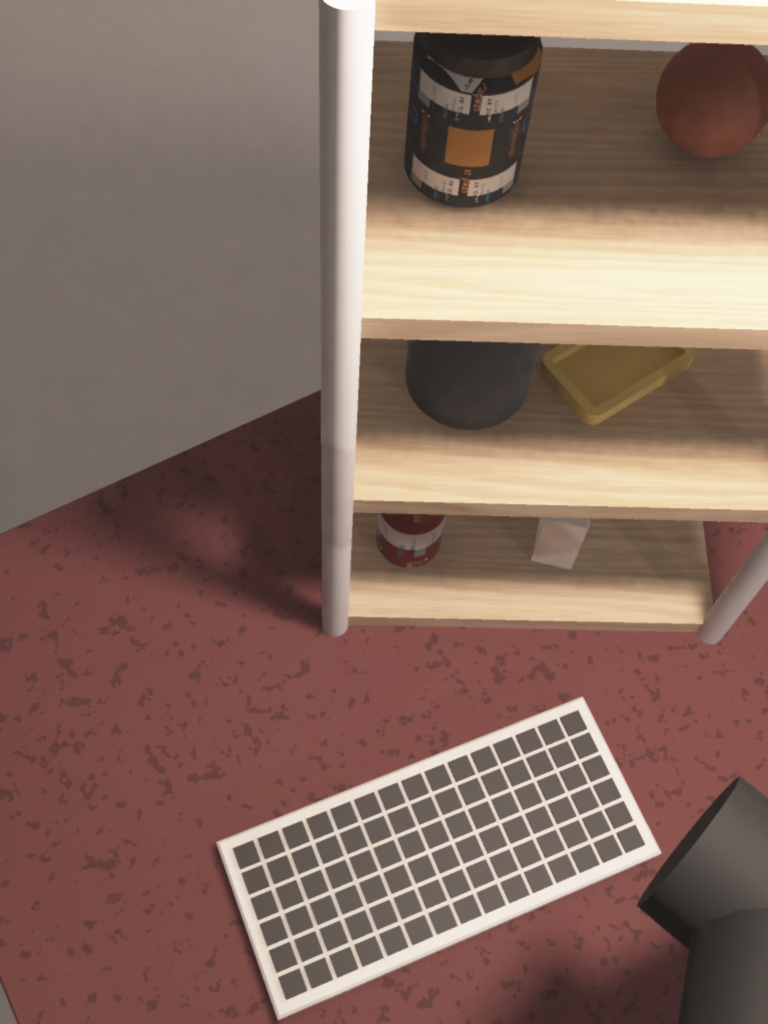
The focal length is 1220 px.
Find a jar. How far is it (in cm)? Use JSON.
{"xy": [469, 114], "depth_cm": 59.1}
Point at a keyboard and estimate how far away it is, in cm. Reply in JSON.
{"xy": [432, 855], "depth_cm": 89.3}
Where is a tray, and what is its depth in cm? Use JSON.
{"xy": [610, 375], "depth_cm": 84.7}
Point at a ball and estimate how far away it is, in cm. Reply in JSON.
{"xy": [713, 98], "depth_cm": 63.2}
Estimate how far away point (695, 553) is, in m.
1.01
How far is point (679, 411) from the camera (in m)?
0.84
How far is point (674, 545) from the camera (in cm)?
101.5
